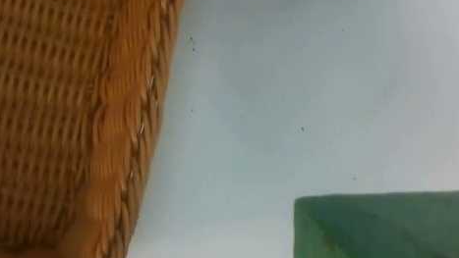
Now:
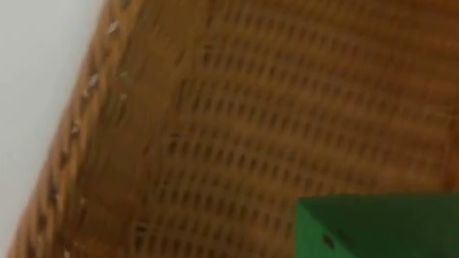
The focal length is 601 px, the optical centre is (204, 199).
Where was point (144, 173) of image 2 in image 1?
out of view
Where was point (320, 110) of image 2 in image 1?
out of view
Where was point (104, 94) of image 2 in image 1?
out of view
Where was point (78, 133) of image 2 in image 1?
out of view
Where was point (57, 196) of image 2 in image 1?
out of view
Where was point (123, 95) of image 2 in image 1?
out of view
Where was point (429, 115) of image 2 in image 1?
[86, 19]
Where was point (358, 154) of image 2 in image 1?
[29, 49]
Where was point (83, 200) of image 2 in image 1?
out of view
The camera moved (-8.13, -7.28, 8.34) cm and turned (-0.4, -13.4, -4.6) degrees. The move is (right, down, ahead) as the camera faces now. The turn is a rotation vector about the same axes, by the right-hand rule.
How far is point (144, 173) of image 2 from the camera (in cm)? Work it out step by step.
Match in image 1: out of view, so can't triangulate
Estimated depth ~ 27.2 cm
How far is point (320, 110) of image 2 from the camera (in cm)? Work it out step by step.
Match in image 1: out of view, so can't triangulate
Estimated depth ~ 28.6 cm
